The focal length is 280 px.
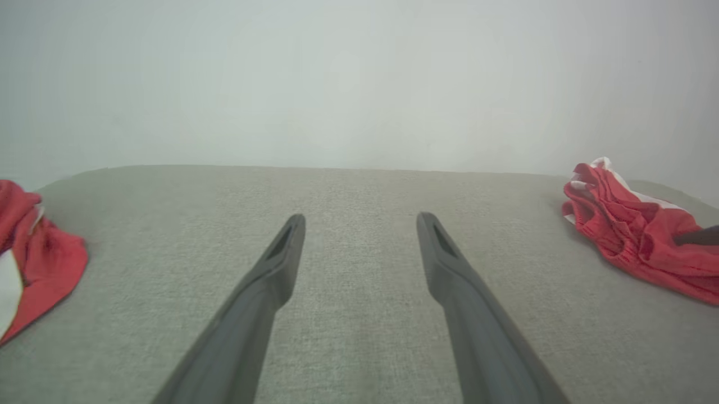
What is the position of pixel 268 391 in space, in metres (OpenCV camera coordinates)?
(-0.048, 0.094, 0.141)

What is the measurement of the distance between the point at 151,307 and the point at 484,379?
0.656 feet

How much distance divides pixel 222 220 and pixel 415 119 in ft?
1.358

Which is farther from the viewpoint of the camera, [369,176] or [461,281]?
[369,176]

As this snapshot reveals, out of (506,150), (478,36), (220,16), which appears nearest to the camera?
(220,16)

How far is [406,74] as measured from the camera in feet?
1.598

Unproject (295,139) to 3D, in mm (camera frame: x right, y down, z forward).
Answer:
(-122, -143, 522)

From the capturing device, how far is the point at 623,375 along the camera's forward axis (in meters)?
0.161

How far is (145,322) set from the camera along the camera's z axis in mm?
164

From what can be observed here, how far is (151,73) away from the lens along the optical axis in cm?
43.5

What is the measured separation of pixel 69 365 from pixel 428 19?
0.584 metres

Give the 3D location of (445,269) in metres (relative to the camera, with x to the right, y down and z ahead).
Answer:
(0.026, 0.017, 0.081)

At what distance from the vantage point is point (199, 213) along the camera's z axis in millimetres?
261

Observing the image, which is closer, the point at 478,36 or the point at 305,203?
the point at 305,203

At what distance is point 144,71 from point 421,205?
1.640 ft

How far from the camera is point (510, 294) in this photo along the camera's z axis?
204mm

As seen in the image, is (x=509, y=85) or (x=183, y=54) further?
(x=509, y=85)

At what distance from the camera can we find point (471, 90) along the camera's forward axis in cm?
51.2

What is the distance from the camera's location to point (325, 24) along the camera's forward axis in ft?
1.422

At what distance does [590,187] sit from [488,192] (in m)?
0.106

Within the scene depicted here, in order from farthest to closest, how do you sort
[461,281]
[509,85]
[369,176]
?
[509,85], [369,176], [461,281]

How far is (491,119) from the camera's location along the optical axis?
0.547m

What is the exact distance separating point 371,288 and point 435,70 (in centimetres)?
44.8
